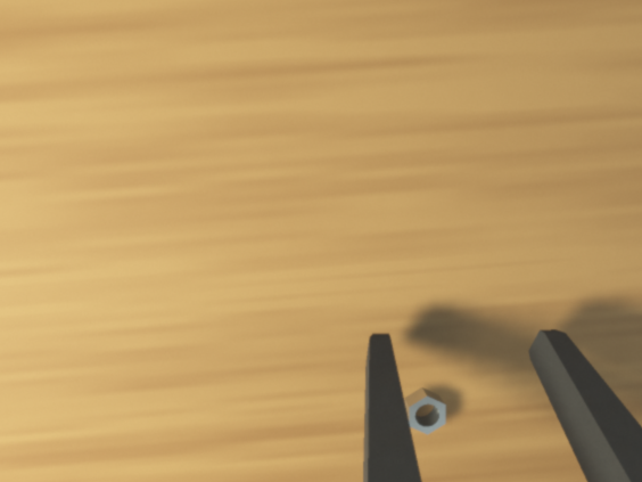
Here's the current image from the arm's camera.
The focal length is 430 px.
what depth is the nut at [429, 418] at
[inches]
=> ~5 inches.
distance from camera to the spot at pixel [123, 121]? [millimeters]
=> ~102 millimeters.
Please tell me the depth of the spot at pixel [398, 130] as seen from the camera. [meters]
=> ~0.11 meters.
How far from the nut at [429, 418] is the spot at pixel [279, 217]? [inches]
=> ~3 inches.
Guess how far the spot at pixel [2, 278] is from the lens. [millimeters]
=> ~105 millimeters.
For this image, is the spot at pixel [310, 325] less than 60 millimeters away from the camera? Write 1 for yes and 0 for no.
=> 0
